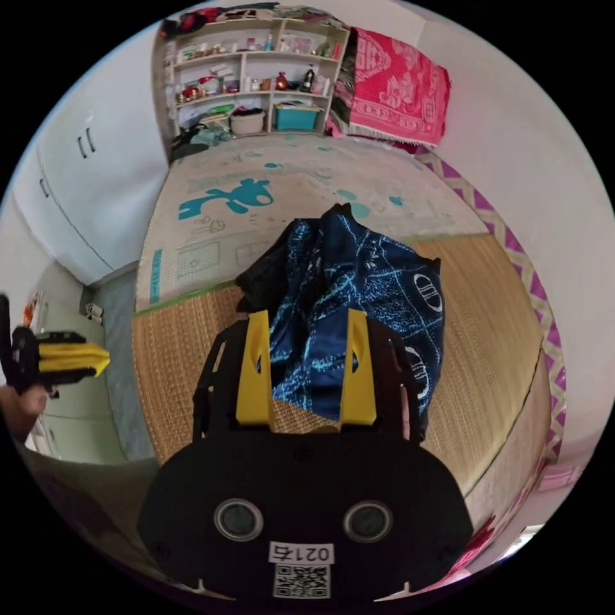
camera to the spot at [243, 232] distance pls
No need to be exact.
About 62 centimetres.

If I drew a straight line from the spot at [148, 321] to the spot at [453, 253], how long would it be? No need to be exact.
About 140 centimetres.

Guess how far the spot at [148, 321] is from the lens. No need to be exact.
About 45 centimetres.

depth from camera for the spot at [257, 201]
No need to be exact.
About 69 centimetres.

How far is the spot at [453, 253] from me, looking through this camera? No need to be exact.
About 77 centimetres.

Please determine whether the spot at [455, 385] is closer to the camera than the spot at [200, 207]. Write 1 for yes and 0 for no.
1

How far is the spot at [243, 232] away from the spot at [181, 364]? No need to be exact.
About 50 centimetres.

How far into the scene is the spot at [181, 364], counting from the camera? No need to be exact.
About 43 centimetres.

